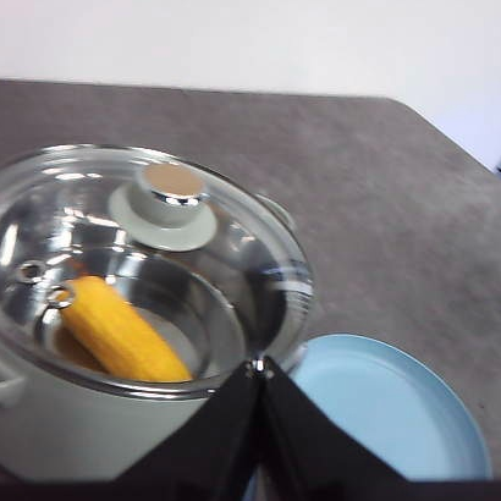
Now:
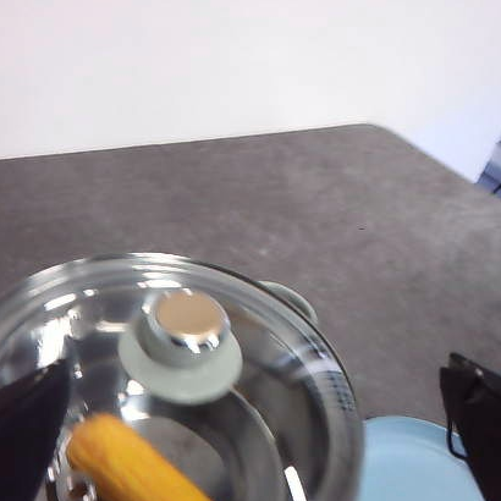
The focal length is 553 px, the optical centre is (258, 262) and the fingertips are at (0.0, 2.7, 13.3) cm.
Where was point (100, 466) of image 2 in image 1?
[84, 313]
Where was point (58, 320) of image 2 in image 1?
[64, 195]
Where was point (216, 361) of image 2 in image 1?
[192, 223]
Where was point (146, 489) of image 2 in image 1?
[119, 333]
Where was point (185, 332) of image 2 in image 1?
[167, 191]
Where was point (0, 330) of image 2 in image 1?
[11, 188]
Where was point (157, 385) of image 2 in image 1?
[138, 233]
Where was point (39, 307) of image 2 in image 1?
[49, 177]
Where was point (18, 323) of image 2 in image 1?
[29, 185]
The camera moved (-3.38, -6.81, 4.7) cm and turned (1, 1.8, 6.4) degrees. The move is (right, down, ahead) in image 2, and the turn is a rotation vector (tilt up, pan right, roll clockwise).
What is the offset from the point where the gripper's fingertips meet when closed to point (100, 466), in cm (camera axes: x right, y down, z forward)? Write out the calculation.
Same point in image 1: (84, 313)
Lens distortion: small
With the camera's turn undone = (84, 313) rotated by (-1, -1.8, -6.4) degrees = (72, 344)
Parallax in y = 344 − 466 = -122 px
Pixels from centre = 344 − 262 = 82 px
Depth = (focal length × move down − pixels from centre × move ahead) / parallax = (553 × (-6.81) − 82 × 4.7) / (-122) = (-3765.93 − 385.4) / (-122) = -4151.33 / (-122) = 34.0 cm
Right of the camera ≈ -9.6 cm
Down from the camera ≈ 12.5 cm
Offset = (right, down, depth) − fingertips = (-9.6, 12.5, 34.0) − (0.0, 2.7, 13.3) = (-9.6, 9.8, 20.7) cm
Between the fingers? no
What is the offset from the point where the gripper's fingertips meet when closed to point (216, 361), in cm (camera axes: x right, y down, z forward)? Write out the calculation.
Same point in image 1: (192, 223)
Lens distortion: small
With the camera's turn undone = (192, 223) rotated by (-1, -1.8, -6.4) degrees = (171, 241)
Parallax in y = 241 − 361 = -120 px
Pixels from centre = 241 − 262 = -21 px
Depth = (focal length × move down − pixels from centre × move ahead) / parallax = (553 × (-6.81) − (-21) × 4.7) / (-120) = (-3765.93 − (-98.7)) / (-120) = -3667.23 / (-120) = 30.6 cm
Right of the camera = (x − centre x) × depth / focal length = (216 − 258) × 30.6 / 553 = -2.3 cm
Down from the camera = (y − centre y) × depth / focal length = (361 − 262) × 30.6 / 553 = 5.5 cm
Offset = (right, down, depth) − fingertips = (-2.3, 5.5, 30.6) − (0.0, 2.7, 13.3) = (-2.3, 2.8, 17.3) cm
Between the fingers? no
